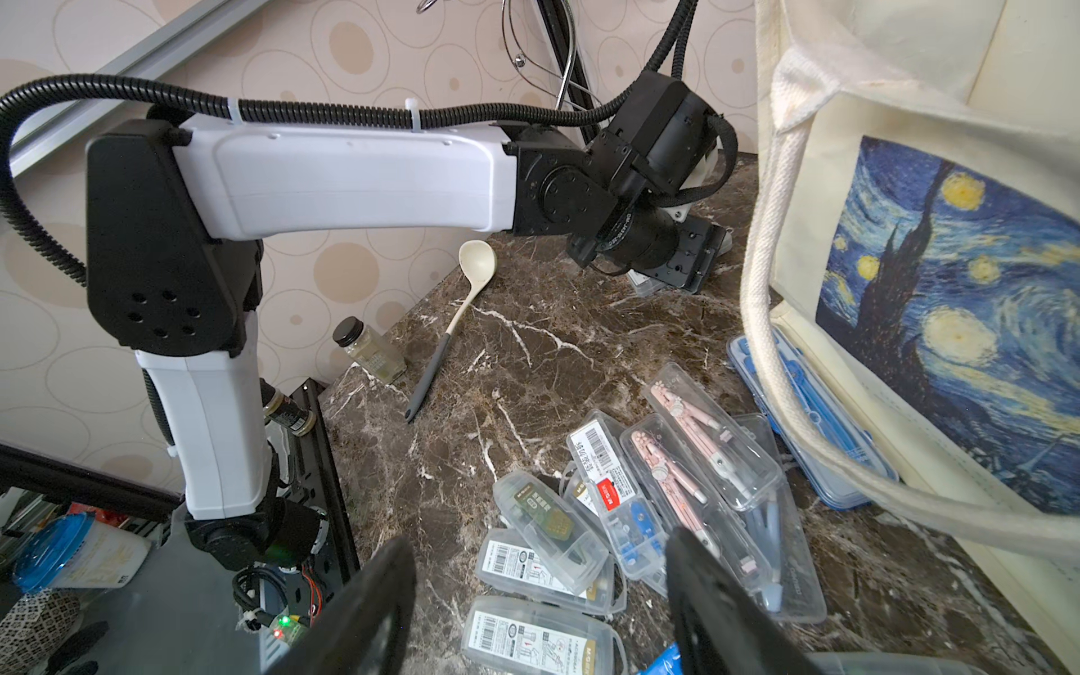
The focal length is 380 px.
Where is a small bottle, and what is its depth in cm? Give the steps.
Pixel: (365, 345)
Edges: (338, 324), (400, 374)
Apparent size = √((400 - 338)² + (374 - 324)²) = 80 px
Actual size ≈ 11.2 cm
Depth = focal length · actual size / apparent size = 380 · 11.2 / 80 = 53.2 cm
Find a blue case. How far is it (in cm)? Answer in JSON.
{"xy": [838, 427], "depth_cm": 29.3}
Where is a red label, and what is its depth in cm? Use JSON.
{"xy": [609, 493], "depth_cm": 31.8}
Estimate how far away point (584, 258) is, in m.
0.294
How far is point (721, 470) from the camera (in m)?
0.298
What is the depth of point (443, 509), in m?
0.422
